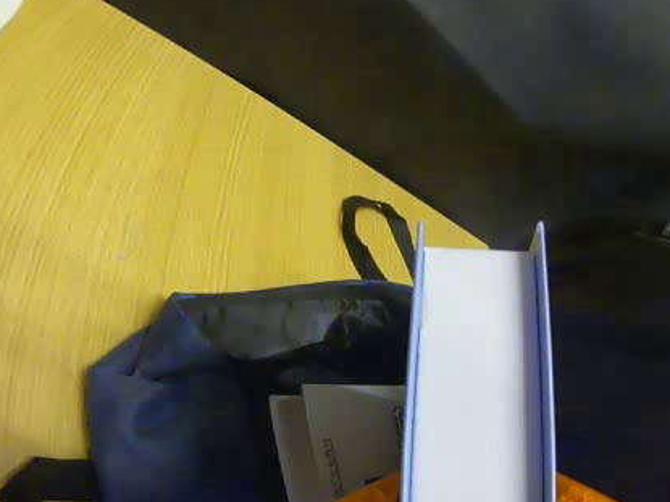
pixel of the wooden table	column 67, row 212
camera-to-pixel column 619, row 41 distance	397 mm.
